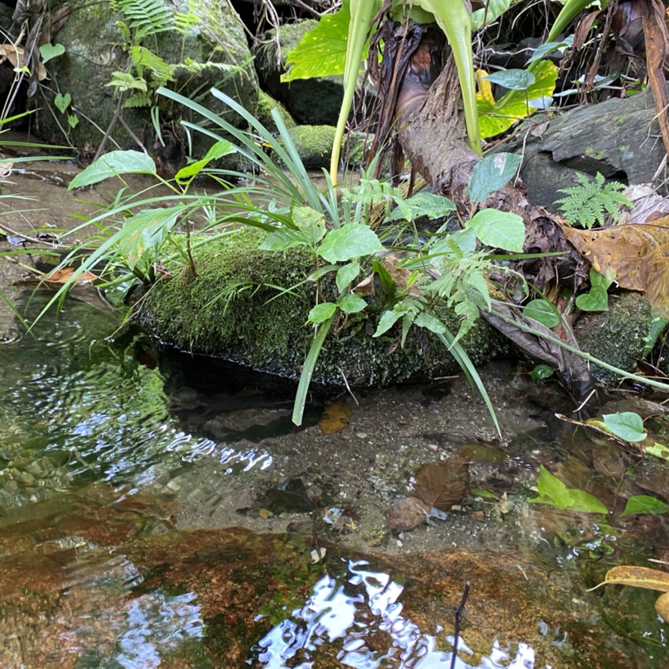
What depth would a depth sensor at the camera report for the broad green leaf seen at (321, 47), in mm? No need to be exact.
1349 millimetres.
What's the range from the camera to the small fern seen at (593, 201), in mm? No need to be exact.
1098 millimetres.
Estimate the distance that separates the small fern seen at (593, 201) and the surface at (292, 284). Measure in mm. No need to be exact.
540 millimetres.
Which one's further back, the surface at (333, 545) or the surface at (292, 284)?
The surface at (292, 284).
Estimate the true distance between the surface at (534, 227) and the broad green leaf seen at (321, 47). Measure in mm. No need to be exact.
634 millimetres.
